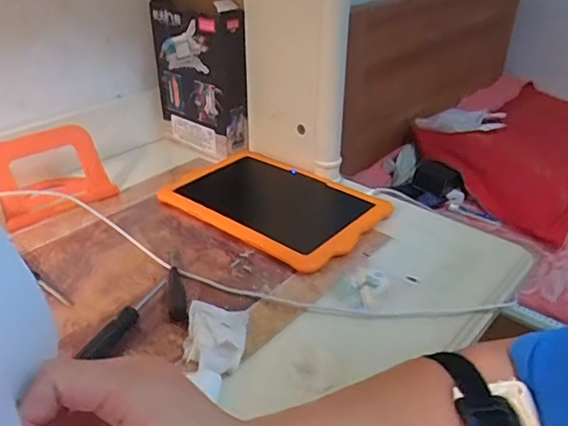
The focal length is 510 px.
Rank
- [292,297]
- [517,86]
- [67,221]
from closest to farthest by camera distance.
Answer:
[292,297], [67,221], [517,86]

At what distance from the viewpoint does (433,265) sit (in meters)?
0.557

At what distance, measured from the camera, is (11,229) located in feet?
2.008

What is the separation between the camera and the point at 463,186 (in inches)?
52.47

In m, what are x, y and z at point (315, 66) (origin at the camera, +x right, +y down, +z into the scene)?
(0.040, -0.190, 0.658)

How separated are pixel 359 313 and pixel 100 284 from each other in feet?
0.877

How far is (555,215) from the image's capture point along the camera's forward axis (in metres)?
1.411

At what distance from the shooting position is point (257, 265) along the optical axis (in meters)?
0.559

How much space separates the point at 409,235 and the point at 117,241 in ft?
1.126

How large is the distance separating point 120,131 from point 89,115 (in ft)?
0.180

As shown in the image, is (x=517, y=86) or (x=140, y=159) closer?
(x=140, y=159)

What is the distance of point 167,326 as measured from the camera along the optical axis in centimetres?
47.5

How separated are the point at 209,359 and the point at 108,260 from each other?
201 mm

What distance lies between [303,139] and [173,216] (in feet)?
0.726

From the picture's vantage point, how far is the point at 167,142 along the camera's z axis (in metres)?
0.857

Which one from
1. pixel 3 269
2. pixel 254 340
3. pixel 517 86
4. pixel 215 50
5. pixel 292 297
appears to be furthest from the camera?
pixel 517 86

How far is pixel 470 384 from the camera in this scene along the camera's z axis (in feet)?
1.033

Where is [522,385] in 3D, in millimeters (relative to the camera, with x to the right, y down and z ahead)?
(142, 103, 306)

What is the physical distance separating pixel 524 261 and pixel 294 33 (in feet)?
1.277

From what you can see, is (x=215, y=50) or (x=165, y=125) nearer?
(x=215, y=50)

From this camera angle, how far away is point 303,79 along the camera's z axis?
2.247ft

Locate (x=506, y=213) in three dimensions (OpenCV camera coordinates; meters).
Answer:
(0.596, 0.000, 1.374)
